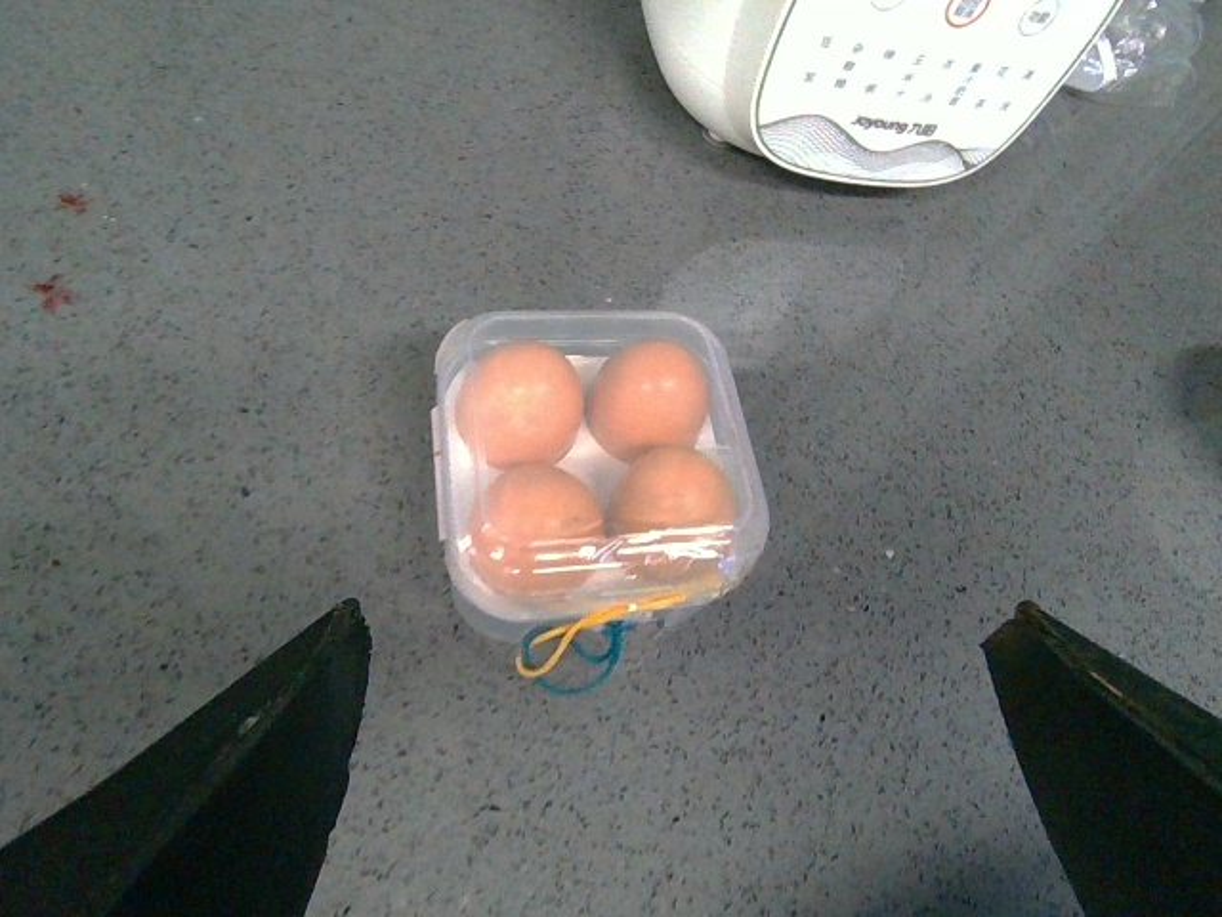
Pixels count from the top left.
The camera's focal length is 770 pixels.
What's the minimum gripper opening that fits around the box located at (621, 564), in centimetres? Leave out the unit.
Answer:
9.8
For my depth test, please say which of the box located at (621, 564) and the white kitchen appliance located at (905, 94) is the farther object.
Answer:
white kitchen appliance
